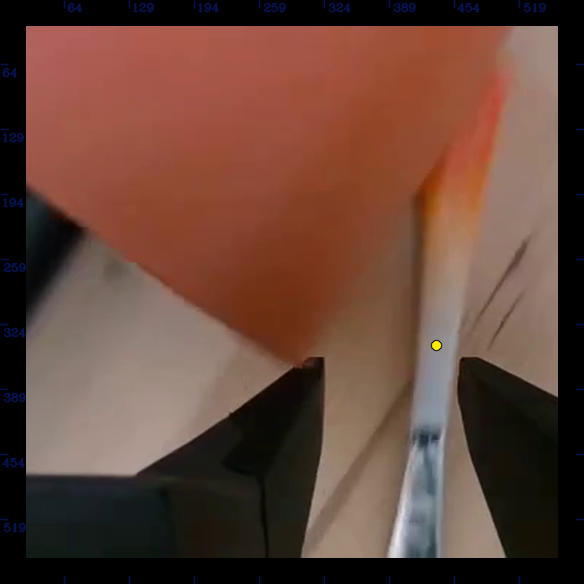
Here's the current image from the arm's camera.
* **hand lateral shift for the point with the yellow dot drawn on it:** right: 0.012 metres
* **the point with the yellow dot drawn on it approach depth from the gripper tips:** 0.020 metres
